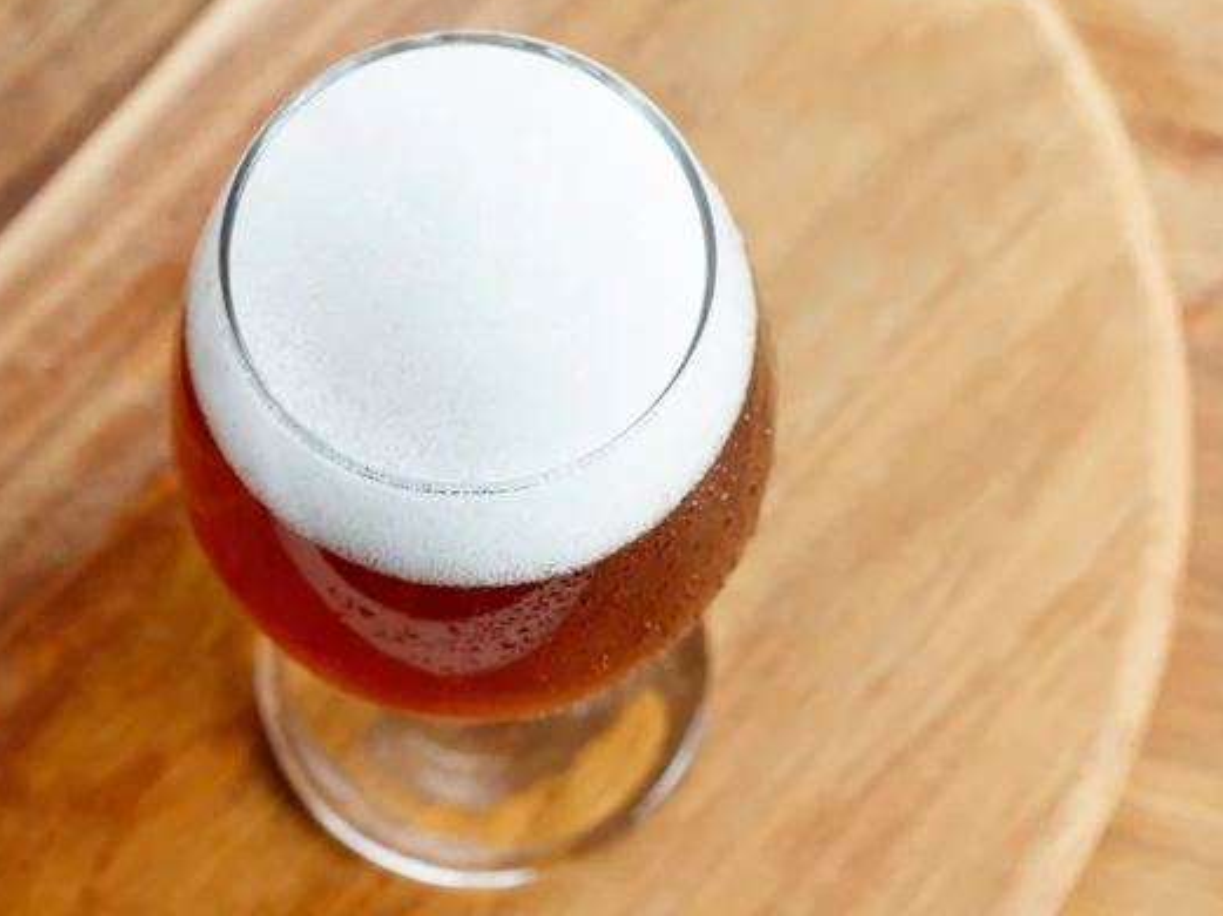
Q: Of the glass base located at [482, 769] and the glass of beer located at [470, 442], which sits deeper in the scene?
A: glass base
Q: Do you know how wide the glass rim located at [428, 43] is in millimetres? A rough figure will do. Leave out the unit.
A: 66
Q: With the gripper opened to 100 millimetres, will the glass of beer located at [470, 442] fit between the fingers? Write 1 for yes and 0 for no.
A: 1
